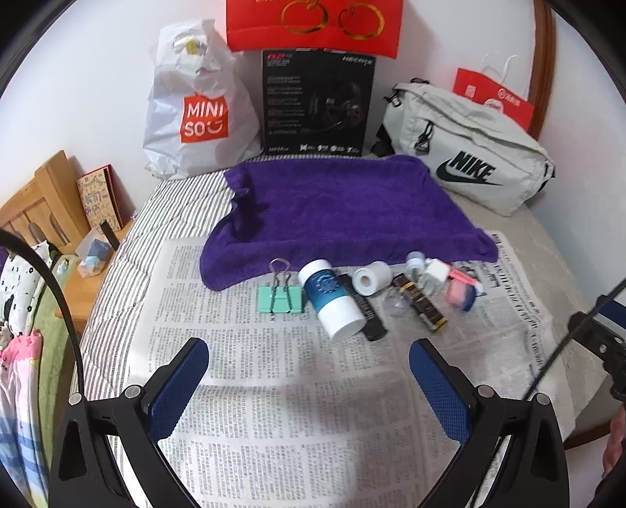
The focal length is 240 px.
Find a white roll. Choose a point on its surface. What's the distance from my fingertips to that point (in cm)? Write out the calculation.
Where the fingertips would meet: at (309, 333), depth ~ 13.1 cm
White roll: at (371, 274), depth ~ 23.2 cm
Forward = object depth - fingertip depth = 23.2 - 13.1 = 10.1 cm
Right of the fingertips ~ 6.2 cm
Down from the fingertips ~ -3.1 cm
Straight-line distance = sqrt(forward**2 + right**2 + down**2) = sqrt(10.1**2 + 6.2**2 + (-3.1)**2) = 12.2 cm
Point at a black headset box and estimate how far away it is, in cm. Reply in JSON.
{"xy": [316, 104], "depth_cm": 37.9}
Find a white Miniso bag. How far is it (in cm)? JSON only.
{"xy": [196, 113], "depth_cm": 30.1}
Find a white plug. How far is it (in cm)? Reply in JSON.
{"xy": [434, 273], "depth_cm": 24.3}
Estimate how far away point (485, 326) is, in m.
0.221
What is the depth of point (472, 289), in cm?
23.5
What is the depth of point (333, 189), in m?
0.372
